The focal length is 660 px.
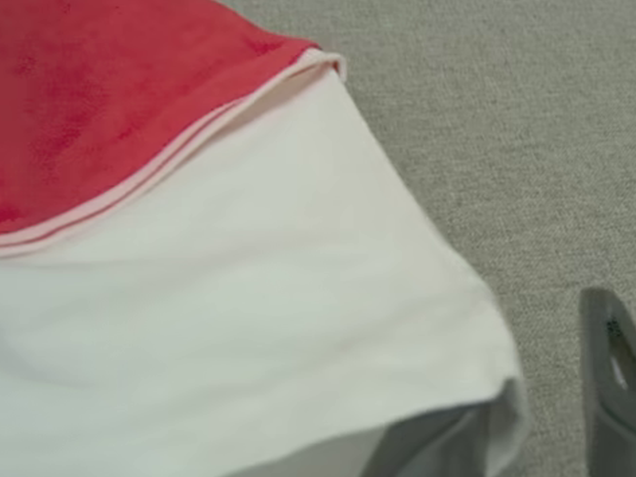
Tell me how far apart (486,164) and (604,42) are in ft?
0.270

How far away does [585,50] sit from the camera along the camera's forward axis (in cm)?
21.4

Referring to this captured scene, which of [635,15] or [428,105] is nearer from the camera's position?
[428,105]

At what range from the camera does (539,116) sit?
0.623 ft

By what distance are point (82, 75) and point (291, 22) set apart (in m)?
0.077

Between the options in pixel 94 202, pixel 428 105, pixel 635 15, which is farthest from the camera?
pixel 635 15

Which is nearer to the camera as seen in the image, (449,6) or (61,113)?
(61,113)

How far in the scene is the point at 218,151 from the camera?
0.567 feet

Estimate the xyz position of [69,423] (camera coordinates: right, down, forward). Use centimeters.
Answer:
(-4.1, 3.2, 12.8)

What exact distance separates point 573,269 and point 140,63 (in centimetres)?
12.1

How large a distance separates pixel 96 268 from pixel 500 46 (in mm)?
141

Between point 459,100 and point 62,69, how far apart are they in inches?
4.03

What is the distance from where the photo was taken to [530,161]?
17.7 cm

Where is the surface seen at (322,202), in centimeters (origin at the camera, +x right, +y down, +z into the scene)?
(0.1, -0.8, 15.3)

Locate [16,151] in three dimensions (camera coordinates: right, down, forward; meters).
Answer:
(-0.067, -0.020, 0.177)

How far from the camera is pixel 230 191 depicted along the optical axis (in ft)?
0.538

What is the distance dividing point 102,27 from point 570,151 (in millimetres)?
126

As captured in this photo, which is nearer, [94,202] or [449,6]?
[94,202]

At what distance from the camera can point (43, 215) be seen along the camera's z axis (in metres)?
0.170

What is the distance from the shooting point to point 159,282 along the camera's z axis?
147 millimetres

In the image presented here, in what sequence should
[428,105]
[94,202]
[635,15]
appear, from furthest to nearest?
[635,15] > [428,105] > [94,202]

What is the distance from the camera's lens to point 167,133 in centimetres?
17.8

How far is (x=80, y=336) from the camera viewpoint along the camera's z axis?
5.65 inches
